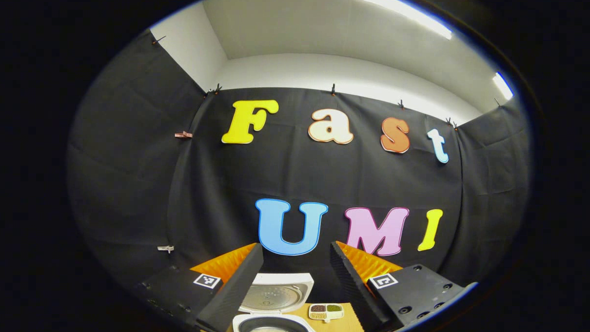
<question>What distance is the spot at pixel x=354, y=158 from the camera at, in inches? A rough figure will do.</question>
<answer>That's 29 inches.</answer>
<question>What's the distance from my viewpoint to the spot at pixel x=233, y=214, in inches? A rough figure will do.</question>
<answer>The camera is 27 inches from the spot at pixel x=233, y=214.</answer>
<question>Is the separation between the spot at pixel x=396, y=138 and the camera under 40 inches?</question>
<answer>Yes.</answer>
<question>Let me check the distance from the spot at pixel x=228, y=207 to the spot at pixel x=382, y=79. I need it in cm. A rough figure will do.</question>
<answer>I get 155 centimeters.</answer>
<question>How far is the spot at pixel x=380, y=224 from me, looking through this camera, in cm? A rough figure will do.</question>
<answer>Looks like 62 centimeters.</answer>
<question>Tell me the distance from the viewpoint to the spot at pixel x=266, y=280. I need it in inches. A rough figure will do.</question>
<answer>I'd estimate 10 inches.</answer>
